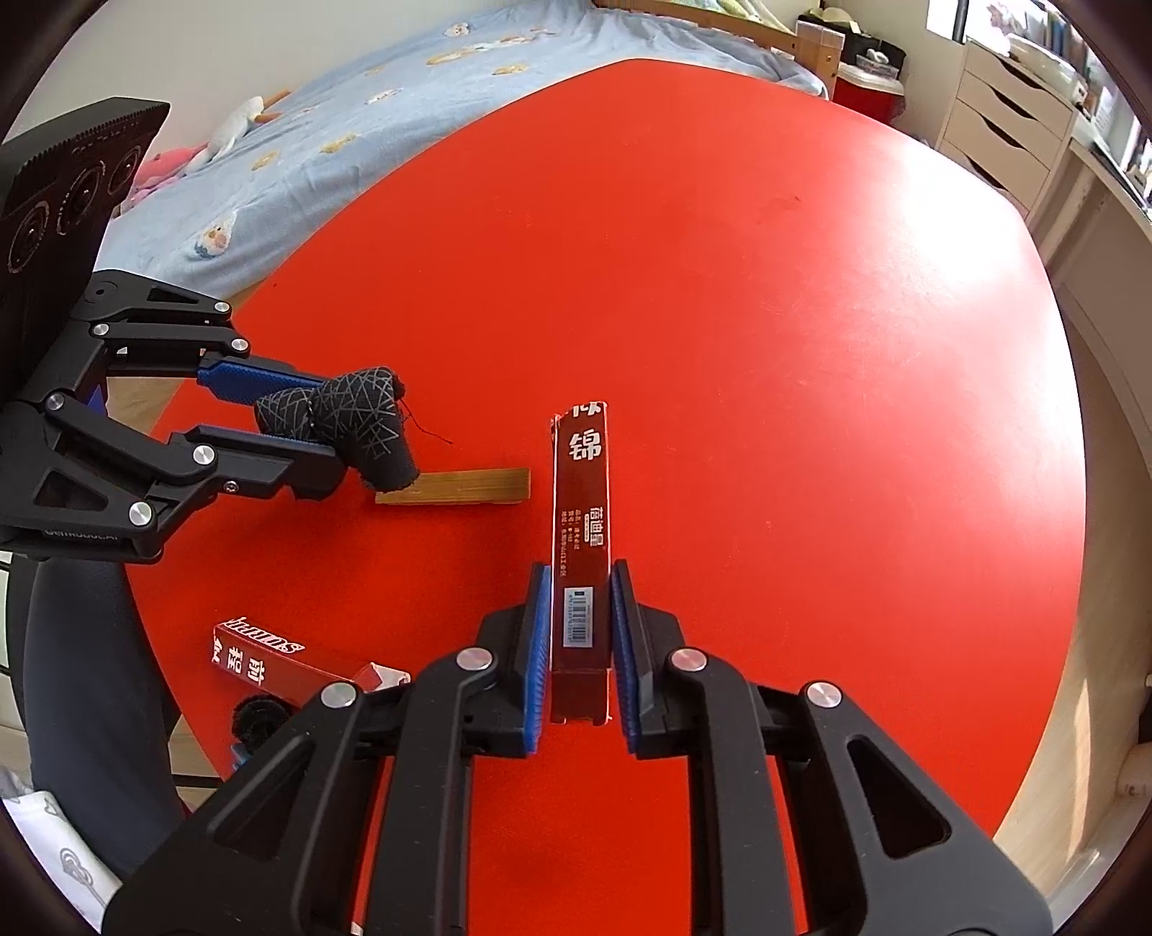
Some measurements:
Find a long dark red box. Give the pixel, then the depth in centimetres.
(583, 504), 13 cm
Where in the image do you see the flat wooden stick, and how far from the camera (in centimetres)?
(456, 488), 15 cm
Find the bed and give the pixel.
(359, 116)
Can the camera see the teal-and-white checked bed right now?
no
